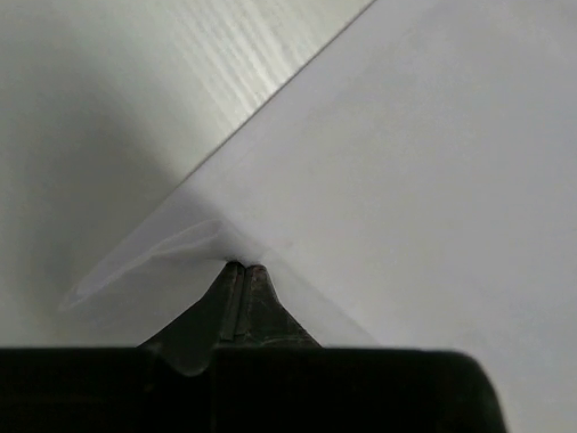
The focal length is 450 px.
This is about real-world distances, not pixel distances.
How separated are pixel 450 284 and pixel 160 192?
0.502 feet

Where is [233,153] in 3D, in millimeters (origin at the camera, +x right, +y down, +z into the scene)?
(-24, -27, 191)

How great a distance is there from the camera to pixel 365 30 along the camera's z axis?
19.1 cm

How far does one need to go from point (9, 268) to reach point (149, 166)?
0.242 feet

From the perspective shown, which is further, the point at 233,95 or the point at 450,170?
the point at 450,170

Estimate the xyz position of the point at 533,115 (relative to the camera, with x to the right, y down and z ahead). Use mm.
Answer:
(117, -48, 221)

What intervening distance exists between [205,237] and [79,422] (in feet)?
0.555

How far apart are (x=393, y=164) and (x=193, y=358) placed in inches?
6.28

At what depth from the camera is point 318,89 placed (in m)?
0.193

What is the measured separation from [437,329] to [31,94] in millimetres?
221

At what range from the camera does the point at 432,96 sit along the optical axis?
0.206 meters

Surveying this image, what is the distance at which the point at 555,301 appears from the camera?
0.254 m

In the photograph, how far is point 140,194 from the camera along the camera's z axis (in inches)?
7.34

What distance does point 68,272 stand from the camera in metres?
0.188

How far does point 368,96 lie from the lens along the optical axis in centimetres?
19.9

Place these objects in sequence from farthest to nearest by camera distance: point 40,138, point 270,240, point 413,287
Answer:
point 413,287 → point 270,240 → point 40,138

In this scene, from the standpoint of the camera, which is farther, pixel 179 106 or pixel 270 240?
pixel 270 240

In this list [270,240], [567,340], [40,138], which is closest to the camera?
[40,138]

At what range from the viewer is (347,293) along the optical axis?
8.75 inches

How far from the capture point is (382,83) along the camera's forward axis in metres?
0.199

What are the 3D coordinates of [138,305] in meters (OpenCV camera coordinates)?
(-0.068, 0.041, 0.199)
